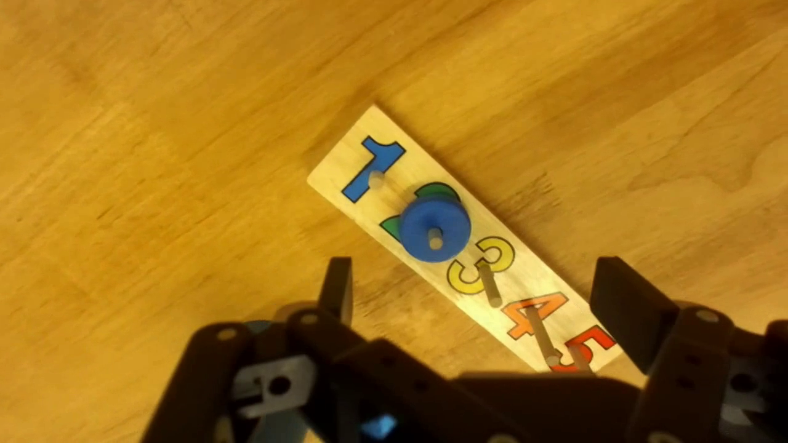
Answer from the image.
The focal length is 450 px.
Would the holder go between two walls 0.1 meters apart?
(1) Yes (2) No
1
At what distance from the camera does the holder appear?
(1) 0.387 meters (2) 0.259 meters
2
